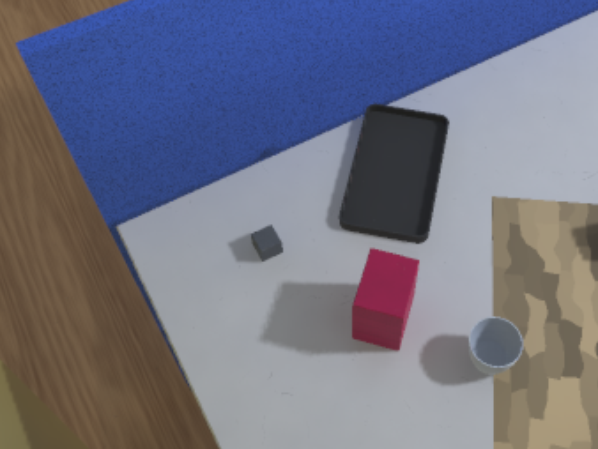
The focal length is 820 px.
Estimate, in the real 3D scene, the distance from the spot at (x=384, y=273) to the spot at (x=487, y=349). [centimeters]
13.4 centimeters
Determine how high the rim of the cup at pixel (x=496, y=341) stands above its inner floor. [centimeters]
3.9 centimeters
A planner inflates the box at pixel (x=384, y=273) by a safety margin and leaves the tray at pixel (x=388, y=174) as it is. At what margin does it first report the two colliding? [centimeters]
5.7 centimeters
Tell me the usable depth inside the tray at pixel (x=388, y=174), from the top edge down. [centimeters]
1.1 centimeters
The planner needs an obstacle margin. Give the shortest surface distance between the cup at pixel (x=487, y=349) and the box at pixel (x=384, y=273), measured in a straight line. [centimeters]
6.1 centimeters
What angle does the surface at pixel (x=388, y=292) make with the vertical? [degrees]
90°
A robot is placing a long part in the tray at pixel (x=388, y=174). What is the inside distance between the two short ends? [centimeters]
15.9 centimeters
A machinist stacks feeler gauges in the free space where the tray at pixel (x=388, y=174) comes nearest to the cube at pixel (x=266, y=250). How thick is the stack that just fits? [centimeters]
6.7 centimeters
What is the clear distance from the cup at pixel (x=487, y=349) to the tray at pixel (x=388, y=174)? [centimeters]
11.6 centimeters
